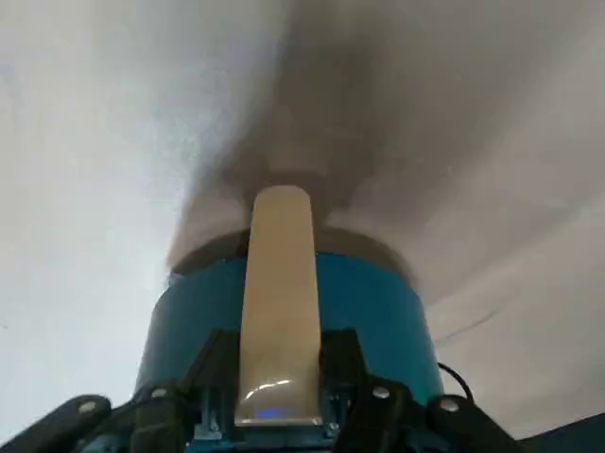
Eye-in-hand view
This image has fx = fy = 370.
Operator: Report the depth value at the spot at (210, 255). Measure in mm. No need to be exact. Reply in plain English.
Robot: The camera is 273 mm from the spot at (210, 255).
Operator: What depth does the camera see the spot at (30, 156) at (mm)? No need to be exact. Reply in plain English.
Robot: That's 201 mm.
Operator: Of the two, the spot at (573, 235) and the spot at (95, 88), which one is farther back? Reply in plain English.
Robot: The spot at (573, 235).
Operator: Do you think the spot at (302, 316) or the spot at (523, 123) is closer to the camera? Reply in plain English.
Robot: The spot at (302, 316), it seems.
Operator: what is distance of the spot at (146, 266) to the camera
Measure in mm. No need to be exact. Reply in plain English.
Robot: Depth: 280 mm.
